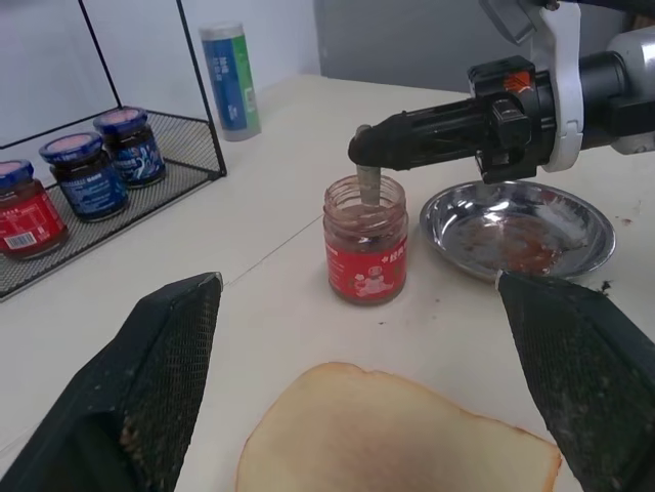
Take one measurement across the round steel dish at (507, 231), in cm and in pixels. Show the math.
Actual span ≈ 13.5 cm
Edge pixels: (425, 231), (613, 231)
Apparent span = 613 − 425 = 188 px
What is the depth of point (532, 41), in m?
0.201
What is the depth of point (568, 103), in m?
0.194
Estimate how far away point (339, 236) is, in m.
0.257
